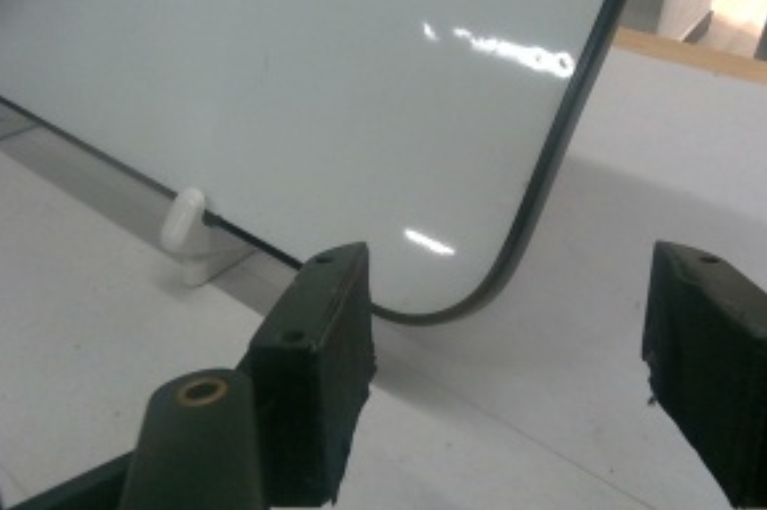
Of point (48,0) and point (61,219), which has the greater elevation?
point (48,0)

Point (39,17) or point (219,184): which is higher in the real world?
point (39,17)

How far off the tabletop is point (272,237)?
30 millimeters

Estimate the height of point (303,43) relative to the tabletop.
77 millimeters

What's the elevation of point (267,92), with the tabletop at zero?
63 millimeters

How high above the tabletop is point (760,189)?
0 millimeters

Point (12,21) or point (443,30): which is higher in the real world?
point (443,30)

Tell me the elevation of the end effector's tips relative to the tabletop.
73 millimeters

